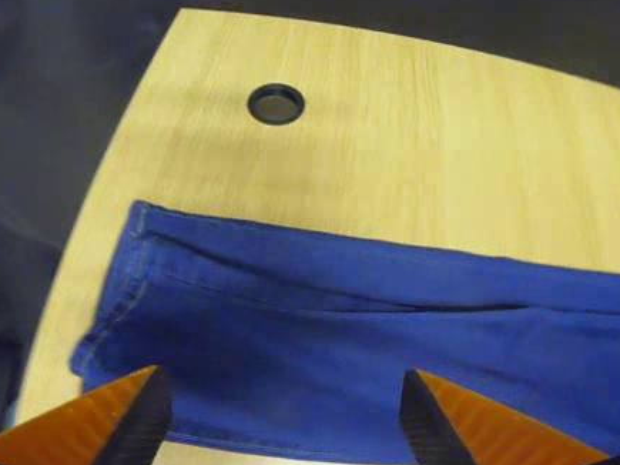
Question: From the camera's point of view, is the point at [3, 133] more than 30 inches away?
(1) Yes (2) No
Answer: (2) No

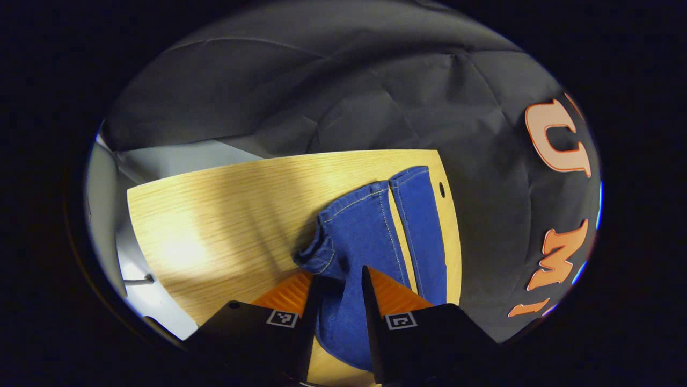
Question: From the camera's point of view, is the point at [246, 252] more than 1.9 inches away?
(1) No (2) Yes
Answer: (2) Yes

